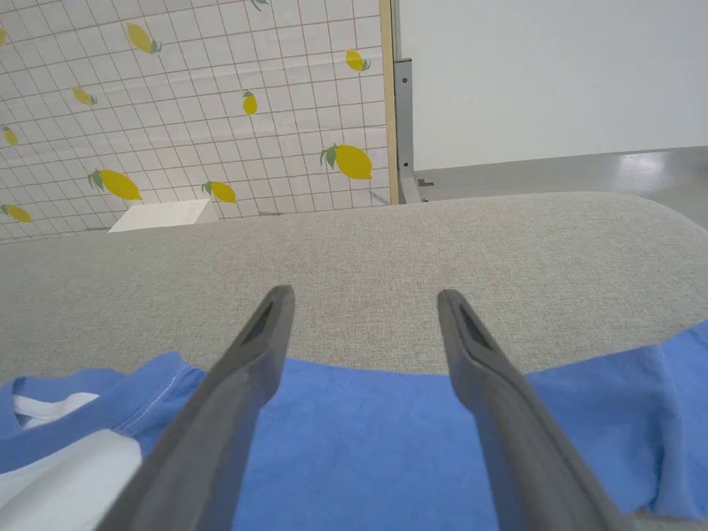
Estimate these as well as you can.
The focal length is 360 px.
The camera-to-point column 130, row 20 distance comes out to 66 centimetres.
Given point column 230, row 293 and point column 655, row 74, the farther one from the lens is point column 655, row 74.
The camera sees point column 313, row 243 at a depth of 34 centimetres.
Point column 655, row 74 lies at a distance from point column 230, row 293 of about 111 centimetres.
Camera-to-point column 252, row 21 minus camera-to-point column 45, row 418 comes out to 46 centimetres.
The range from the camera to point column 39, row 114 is 77 centimetres.
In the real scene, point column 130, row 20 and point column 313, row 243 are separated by 67 centimetres, point to point.
